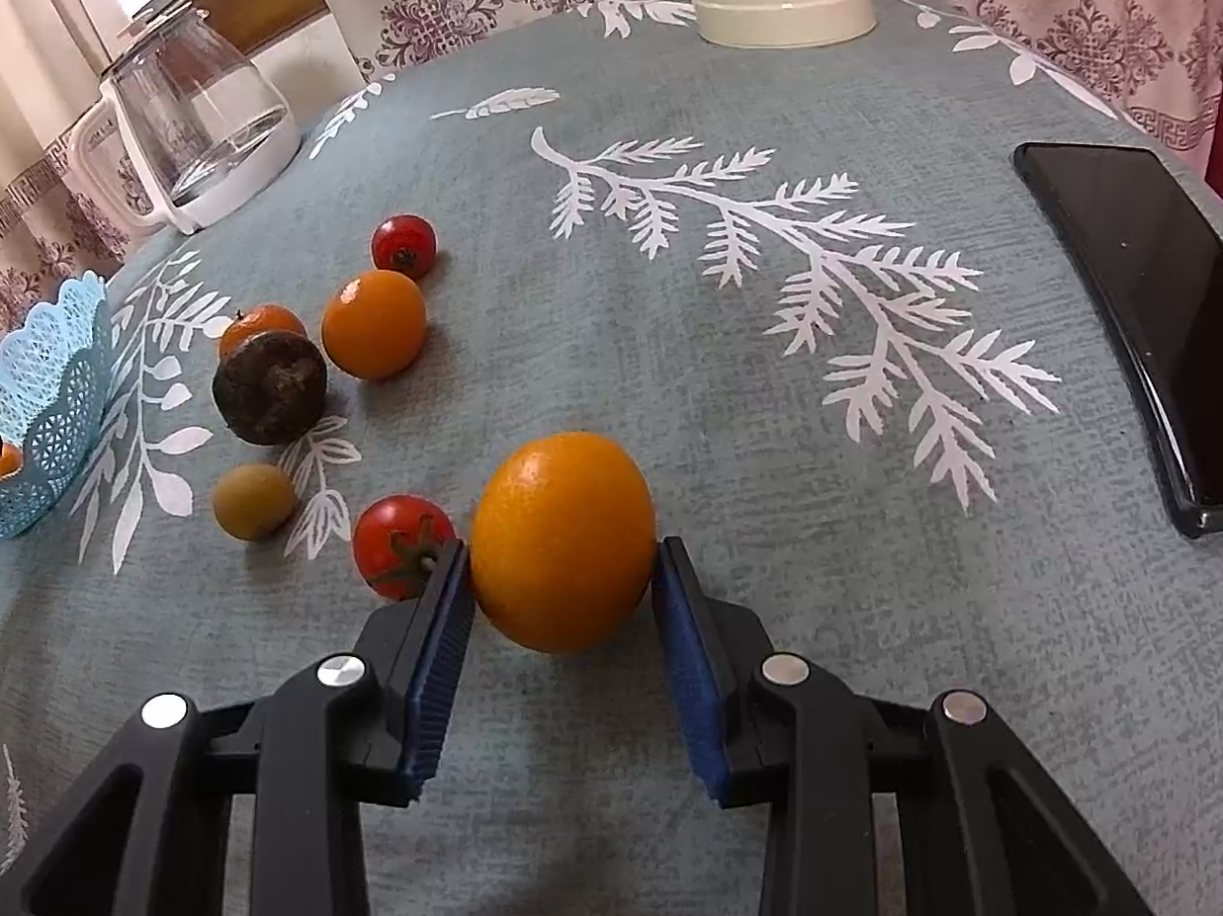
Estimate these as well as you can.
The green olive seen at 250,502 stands 19 mm high.
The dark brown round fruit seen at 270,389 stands 34 mm high.
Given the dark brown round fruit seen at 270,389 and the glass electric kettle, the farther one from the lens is the glass electric kettle.
